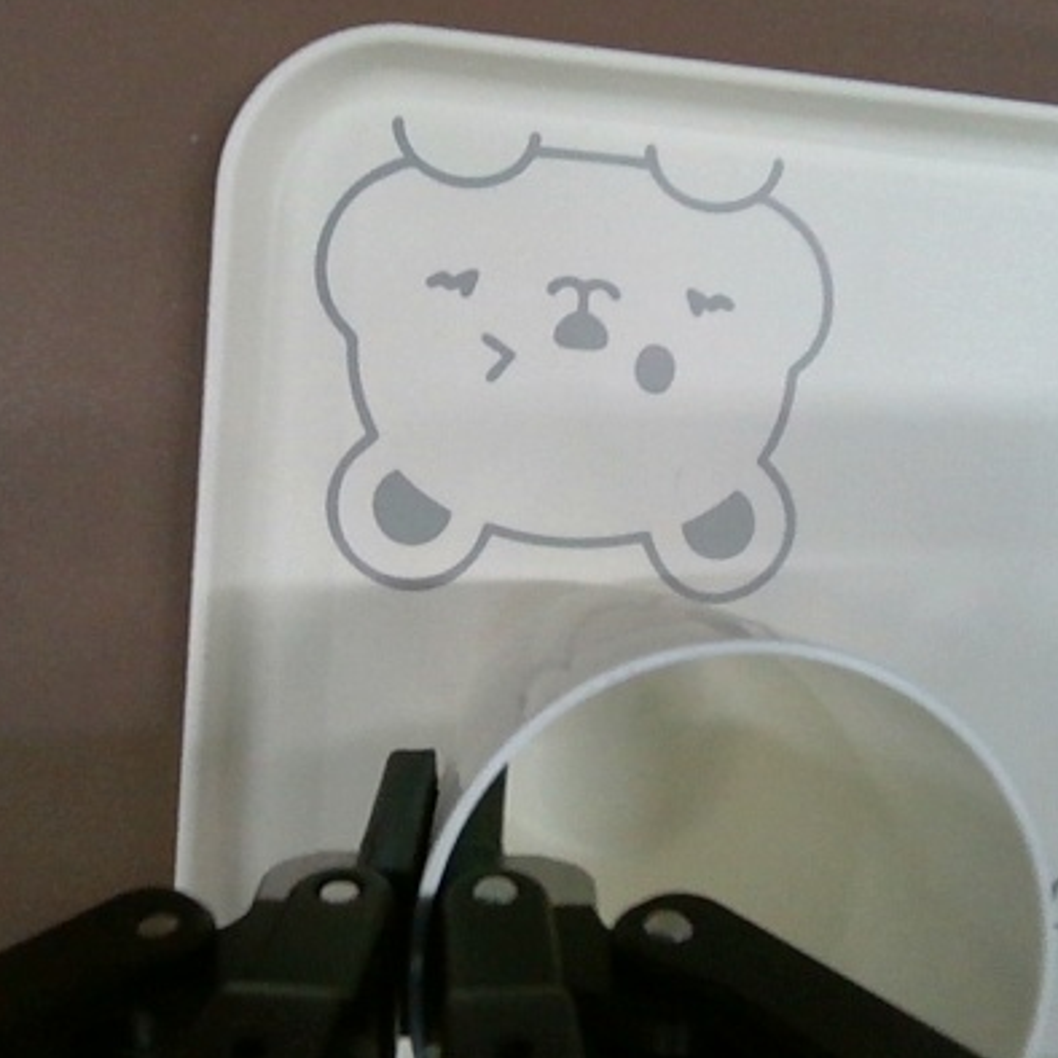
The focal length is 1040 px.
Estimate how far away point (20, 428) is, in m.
0.194
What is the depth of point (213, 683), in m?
0.192
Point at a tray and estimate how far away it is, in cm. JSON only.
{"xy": [968, 390], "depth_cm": 21.7}
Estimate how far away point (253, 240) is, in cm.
19.3
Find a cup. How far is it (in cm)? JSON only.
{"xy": [680, 747], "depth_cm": 20.1}
